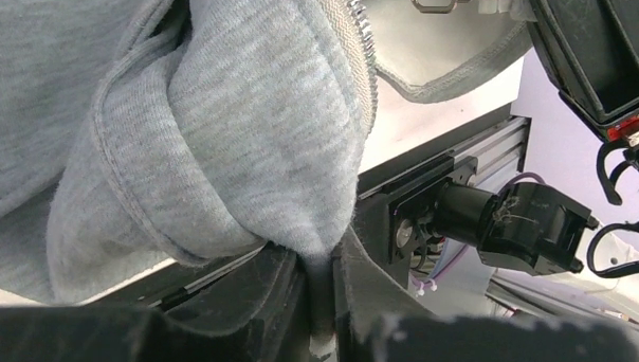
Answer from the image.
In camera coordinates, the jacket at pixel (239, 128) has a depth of 113 mm.
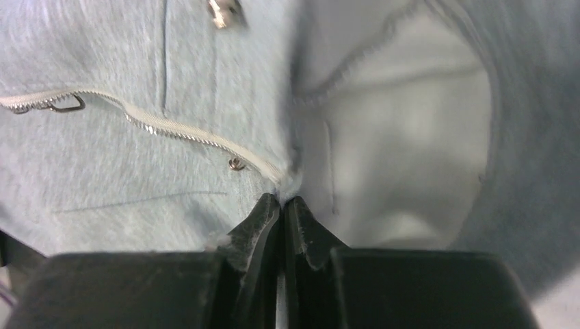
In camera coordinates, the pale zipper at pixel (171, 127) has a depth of 193 mm.
